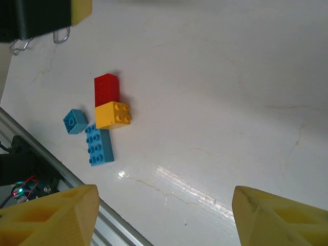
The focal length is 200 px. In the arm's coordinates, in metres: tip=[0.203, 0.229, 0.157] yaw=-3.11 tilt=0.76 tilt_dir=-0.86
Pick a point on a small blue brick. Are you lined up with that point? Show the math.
Small blue brick: pixel (75, 121)
Spot straight below the gripper: (234, 165)
Offset right in the image ≈ -0.252 m
Offset up in the image ≈ 0.060 m
Image right, in the arm's axes = (cos(yaw), sin(yaw)) = (cos(-3.11), sin(-3.11)) = (-1.000, -0.032)
Image up, in the arm's axes = (-sin(yaw), cos(yaw)) = (0.032, -1.000)
Move = offset right × image right + offset up × image up = -0.252 × (-1.000, -0.032) + 0.060 × (0.032, -1.000) = (0.254, -0.052) m
New position = tip + move = (0.203, 0.229) + (0.254, -0.052) = (0.457, 0.177) m
Length of the move = √(0.254² + (-0.052)²) = 0.259 m
Lined up (within 0.02 m)? 0.259 ≥ 0.02, so no
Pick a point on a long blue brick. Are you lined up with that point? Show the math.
Long blue brick: pixel (99, 145)
Spot straight below the gripper: (234, 165)
Offset right in the image ≈ -0.191 m
Offset up in the image ≈ 0.020 m
Image right, in the arm's axes = (cos(yaw), sin(yaw)) = (cos(-3.11), sin(-3.11)) = (-1.000, -0.032)
Image up, in the arm's axes = (-sin(yaw), cos(yaw)) = (0.032, -1.000)
Move = offset right × image right + offset up × image up = -0.191 × (-1.000, -0.032) + 0.020 × (0.032, -1.000) = (0.192, -0.014) m
New position = tip + move = (0.203, 0.229) + (0.192, -0.014) = (0.395, 0.215) m
Length of the move = √(0.192² + (-0.014)²) = 0.193 m
Lined up (within 0.02 m)? 0.193 ≥ 0.02, so no
